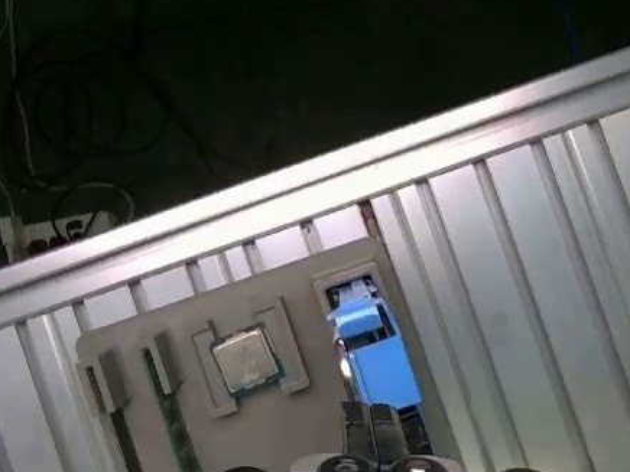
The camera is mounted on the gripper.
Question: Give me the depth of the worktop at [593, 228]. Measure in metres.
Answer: I'd say 0.369 metres.

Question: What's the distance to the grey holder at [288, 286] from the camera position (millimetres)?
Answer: Its depth is about 369 millimetres.

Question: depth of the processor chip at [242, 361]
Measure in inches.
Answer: I'd say 14.1 inches.

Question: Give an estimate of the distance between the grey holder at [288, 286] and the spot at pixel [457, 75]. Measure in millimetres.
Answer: Roughly 965 millimetres in a straight line.

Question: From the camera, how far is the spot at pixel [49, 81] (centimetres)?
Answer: I'd estimate 123.2 centimetres.

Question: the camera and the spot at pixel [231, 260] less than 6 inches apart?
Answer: no

